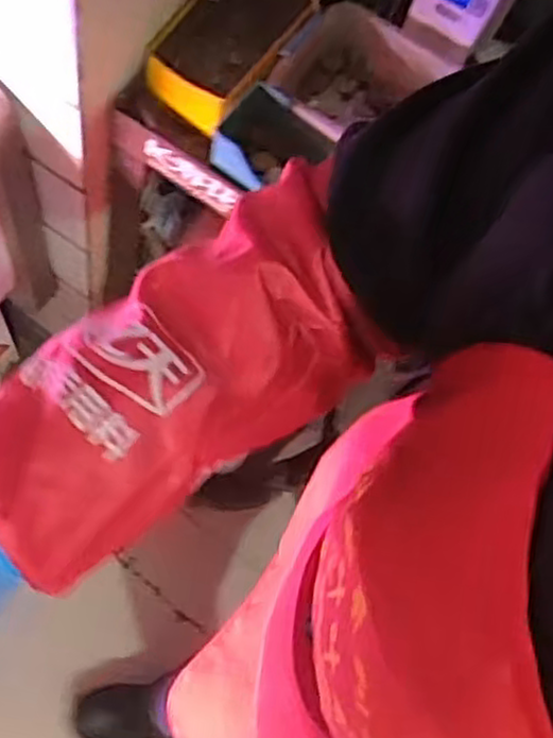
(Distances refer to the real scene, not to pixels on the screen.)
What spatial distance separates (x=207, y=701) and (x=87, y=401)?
1.767 feet

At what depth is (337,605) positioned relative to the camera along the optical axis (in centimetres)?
44.0

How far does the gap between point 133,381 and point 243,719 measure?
49.8cm

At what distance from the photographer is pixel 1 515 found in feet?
0.995

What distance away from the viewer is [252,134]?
29.21 inches

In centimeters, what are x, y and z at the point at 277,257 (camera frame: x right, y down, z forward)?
(-0.3, -5.1, 36.5)

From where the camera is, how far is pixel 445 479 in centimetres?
32.8

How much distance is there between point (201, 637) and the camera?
1383 mm

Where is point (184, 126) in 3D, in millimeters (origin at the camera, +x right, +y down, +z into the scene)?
(-94, -232, 746)

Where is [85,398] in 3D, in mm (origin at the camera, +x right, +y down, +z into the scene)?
(-86, 13, 333)

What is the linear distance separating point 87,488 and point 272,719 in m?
0.367

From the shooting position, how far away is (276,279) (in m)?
0.366

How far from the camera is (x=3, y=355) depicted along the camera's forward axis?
1.371m

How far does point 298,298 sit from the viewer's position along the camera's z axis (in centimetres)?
37.2

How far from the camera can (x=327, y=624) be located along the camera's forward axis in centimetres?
45.3
